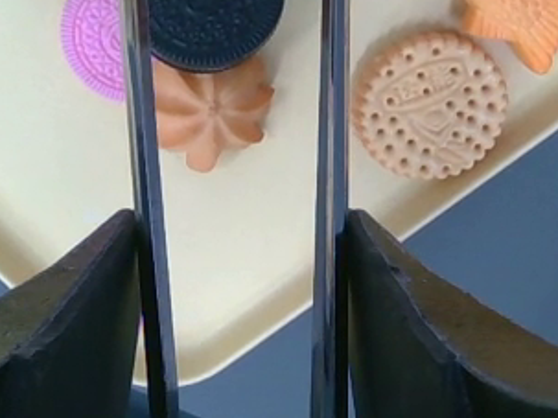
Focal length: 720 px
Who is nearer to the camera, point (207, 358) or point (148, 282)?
point (148, 282)
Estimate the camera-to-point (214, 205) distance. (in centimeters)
roughly 25.2 cm
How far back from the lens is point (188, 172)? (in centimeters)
roughly 24.6 cm
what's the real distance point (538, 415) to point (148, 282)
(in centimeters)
roughly 10.0 cm
